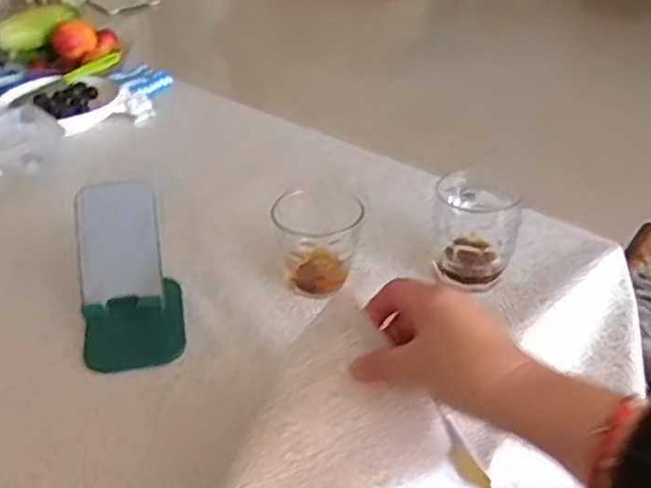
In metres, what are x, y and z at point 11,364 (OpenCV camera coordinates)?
(-0.271, 0.104, 0.591)

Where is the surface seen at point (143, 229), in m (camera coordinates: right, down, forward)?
(-0.155, -0.012, 0.587)

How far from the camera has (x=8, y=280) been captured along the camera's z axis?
686 millimetres

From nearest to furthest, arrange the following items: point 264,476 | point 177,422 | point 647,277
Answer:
point 264,476, point 177,422, point 647,277

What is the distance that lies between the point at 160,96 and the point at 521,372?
796 mm

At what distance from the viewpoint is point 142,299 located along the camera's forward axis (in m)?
0.57

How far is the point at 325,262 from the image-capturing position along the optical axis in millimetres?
642

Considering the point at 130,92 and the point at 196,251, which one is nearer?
the point at 196,251

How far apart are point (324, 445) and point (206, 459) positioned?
111mm

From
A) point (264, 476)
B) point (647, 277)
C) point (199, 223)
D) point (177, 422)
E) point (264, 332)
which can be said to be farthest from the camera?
point (647, 277)

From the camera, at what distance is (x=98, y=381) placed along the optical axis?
1.861 feet

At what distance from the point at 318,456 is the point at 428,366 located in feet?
0.30

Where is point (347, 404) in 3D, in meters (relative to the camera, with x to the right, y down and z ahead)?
(0.014, 0.103, 0.448)

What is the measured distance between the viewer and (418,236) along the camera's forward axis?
0.74m

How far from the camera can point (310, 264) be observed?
0.65m

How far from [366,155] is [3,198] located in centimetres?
44.1

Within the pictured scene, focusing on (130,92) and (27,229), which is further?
(130,92)

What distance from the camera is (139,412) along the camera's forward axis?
0.54m

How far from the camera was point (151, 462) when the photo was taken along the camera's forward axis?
502mm

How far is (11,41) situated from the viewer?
1116 mm

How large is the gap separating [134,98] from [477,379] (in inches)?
30.38

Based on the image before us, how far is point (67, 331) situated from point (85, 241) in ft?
0.34

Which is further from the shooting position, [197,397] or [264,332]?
[264,332]
